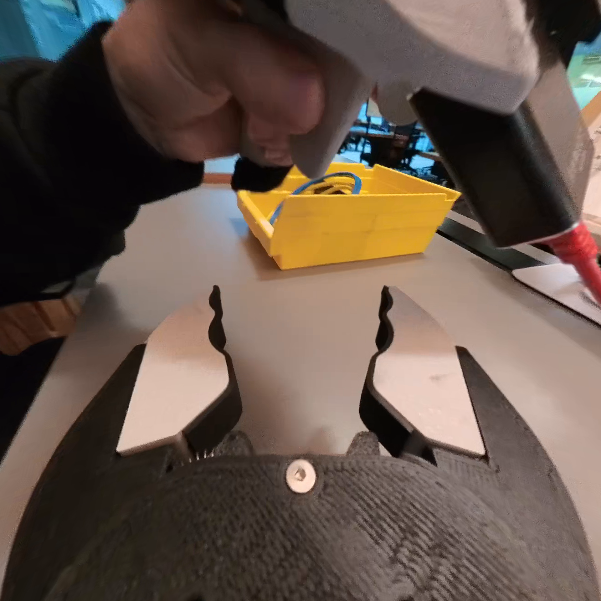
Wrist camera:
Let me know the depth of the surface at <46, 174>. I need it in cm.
13.9
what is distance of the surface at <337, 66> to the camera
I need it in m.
0.065
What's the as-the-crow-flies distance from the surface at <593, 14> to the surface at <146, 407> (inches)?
6.7
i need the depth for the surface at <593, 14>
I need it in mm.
74
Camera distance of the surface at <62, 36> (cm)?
381.0
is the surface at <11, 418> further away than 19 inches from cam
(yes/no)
no
